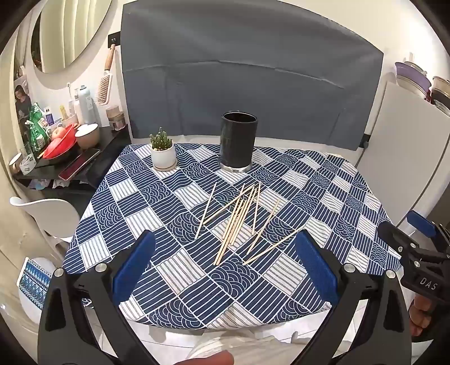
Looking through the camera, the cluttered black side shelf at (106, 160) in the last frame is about 0.497 meters away.
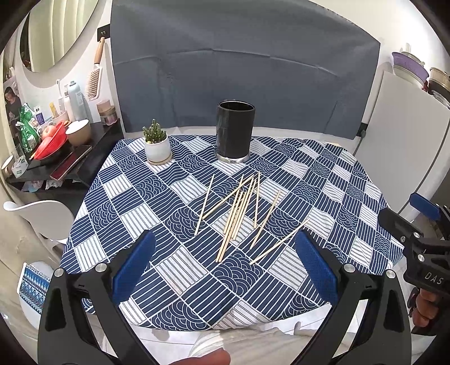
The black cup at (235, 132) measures 0.101 meters across.
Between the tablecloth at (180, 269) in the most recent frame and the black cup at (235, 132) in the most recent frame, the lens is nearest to the tablecloth.
